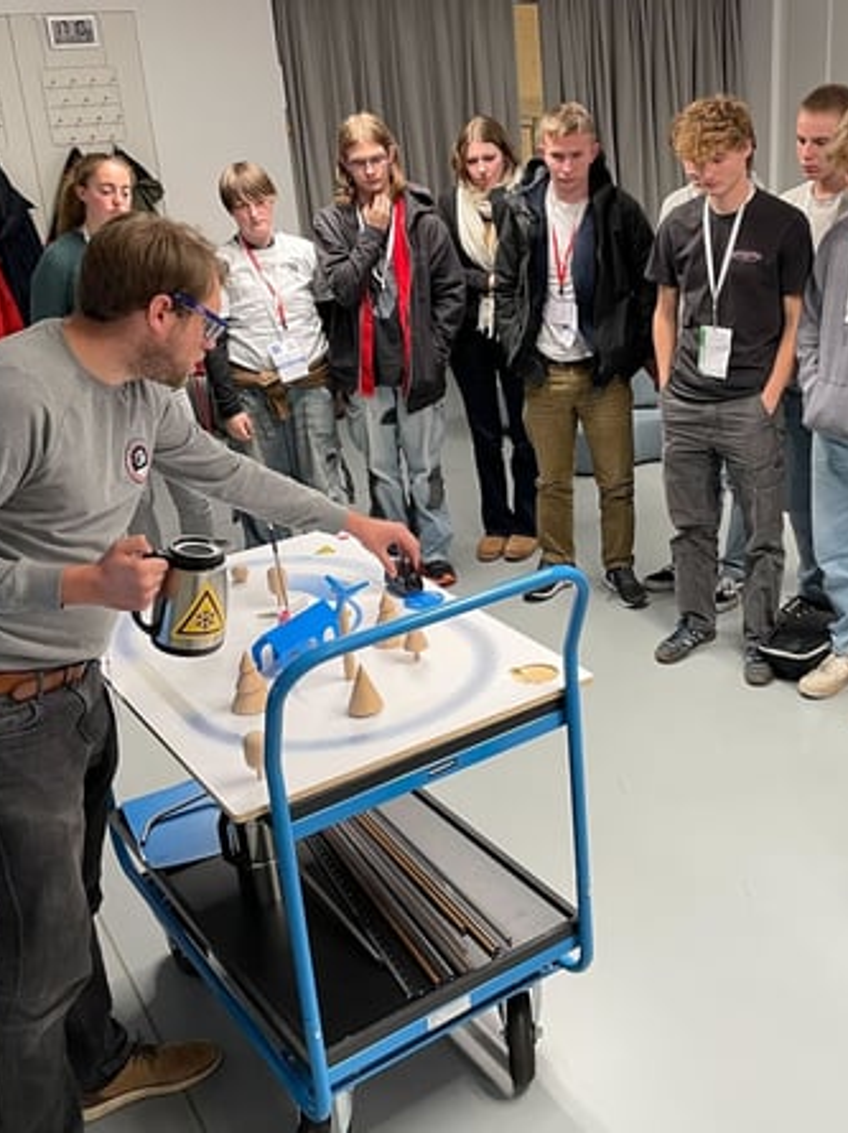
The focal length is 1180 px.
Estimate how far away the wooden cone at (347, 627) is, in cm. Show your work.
Opposite edges: (348, 602), (348, 680)
Physical size ≈ 13.0 cm
Apparent size = 680 - 602 = 78 px
Depth = focal length × physical size / apparent size = 1180 × 13.0 / 78 = 196.7 cm
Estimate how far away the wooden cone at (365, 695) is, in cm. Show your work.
Opposite edges: (362, 665), (354, 718)
Physical size ≈ 8.3 cm
Apparent size = √((362 - 354)² + (718 - 665)²) = 54 px
Depth = focal length × physical size / apparent size = 1180 × 8.3 / 54 = 181.4 cm
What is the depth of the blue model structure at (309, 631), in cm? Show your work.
Opposite edges: (250, 648), (367, 582)
Physical size ≈ 21.8 cm
Apparent size = √((367 - 250)² + (648 - 582)²) = 134 px
Depth = focal length × physical size / apparent size = 1180 × 21.8 / 134 = 192.0 cm
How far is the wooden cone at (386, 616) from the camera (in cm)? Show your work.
Opposite edges: (387, 591), (390, 649)
Physical size ≈ 10.2 cm
Apparent size = √((390 - 387)² + (649 - 591)²) = 58 px
Depth = focal length × physical size / apparent size = 1180 × 10.2 / 58 = 207.5 cm
